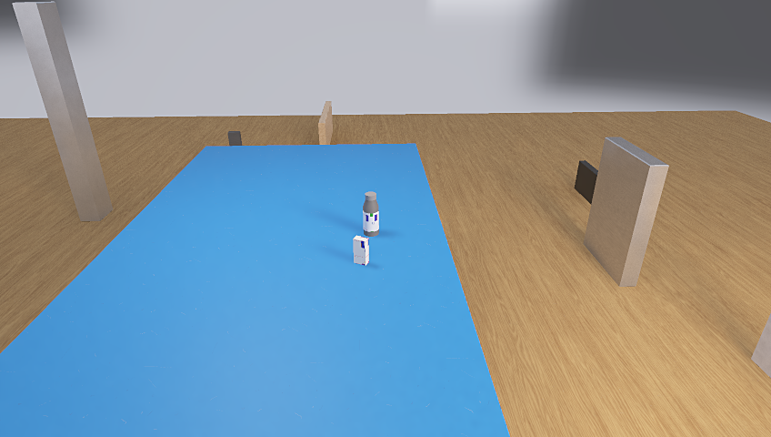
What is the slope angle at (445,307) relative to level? 0°.
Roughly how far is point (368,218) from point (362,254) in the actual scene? 0.149 meters.
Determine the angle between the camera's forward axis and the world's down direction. 64°.
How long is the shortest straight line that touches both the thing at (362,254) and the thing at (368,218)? 0.122 meters.
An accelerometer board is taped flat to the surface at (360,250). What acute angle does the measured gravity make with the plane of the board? 0°.
